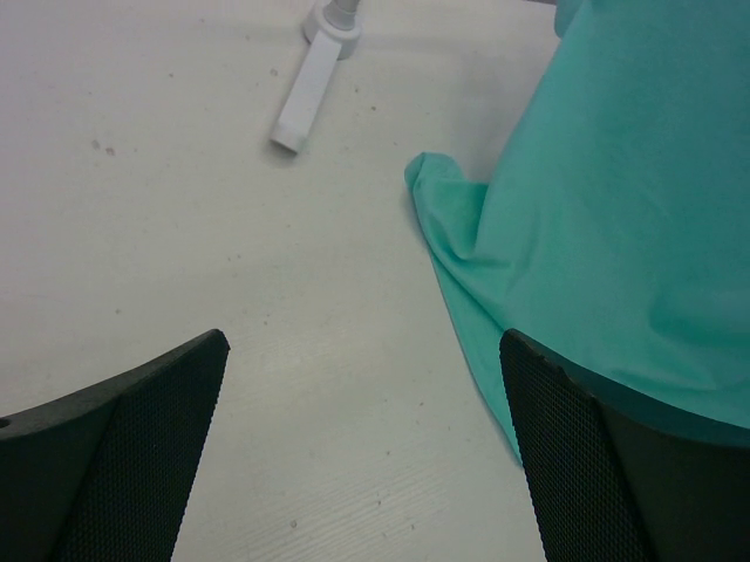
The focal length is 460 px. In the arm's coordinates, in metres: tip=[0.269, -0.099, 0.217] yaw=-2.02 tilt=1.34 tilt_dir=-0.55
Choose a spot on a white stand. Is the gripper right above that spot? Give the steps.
White stand: pixel (332, 28)
Going straight down, the gripper lands at: (249, 445)
Error right in the picture ≈ 0.023 m
Error up in the picture ≈ 0.411 m
Picture right, in the arm's axes = (cos(yaw), sin(yaw)) = (cos(-2.02), sin(-2.02)) = (-0.434, -0.901)
Picture up, in the arm's axes = (-sin(yaw), cos(yaw)) = (0.901, -0.434)
Move = error right × picture right + error up × picture up = 0.023 × (-0.434, -0.901) + 0.411 × (0.901, -0.434) = (0.360, -0.199) m
New position = tip + move = (0.269, -0.099) + (0.360, -0.199) = (0.629, -0.298) m
Length of the move = √(0.360² + (-0.199)²) = 0.411 m
Lined up (within 0.02 m)? 0.411 ≥ 0.02, so no
